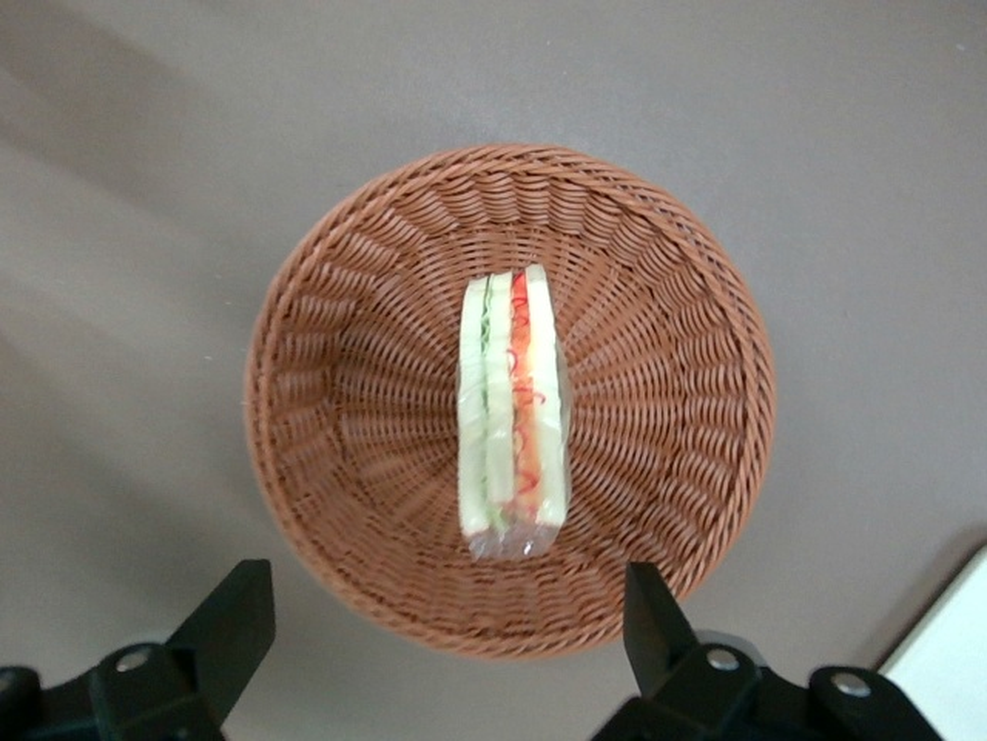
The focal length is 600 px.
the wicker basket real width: 289 millimetres
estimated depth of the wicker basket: 342 millimetres
